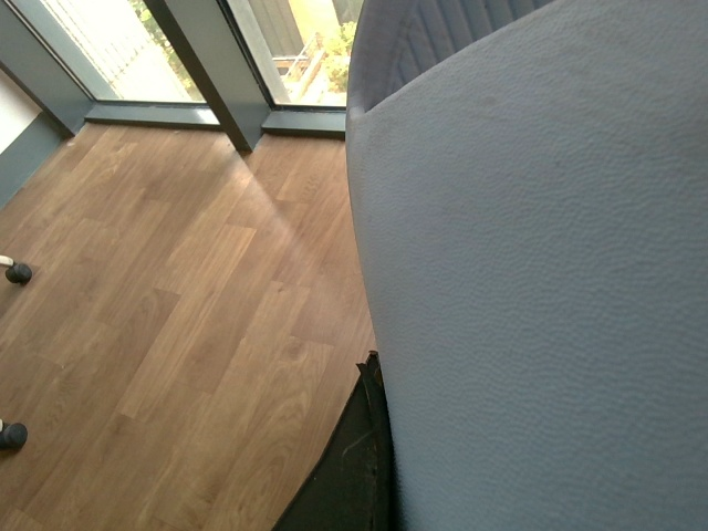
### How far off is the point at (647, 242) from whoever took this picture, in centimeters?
Looks like 6.0 centimeters.

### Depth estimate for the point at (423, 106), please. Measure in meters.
It's roughly 0.070 meters from the lens.

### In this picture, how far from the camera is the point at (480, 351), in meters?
It's about 0.065 meters away.

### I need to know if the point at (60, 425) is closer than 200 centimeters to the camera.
yes

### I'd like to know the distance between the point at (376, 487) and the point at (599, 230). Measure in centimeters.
It's about 4.8 centimeters.

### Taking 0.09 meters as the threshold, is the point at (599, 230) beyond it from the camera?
no

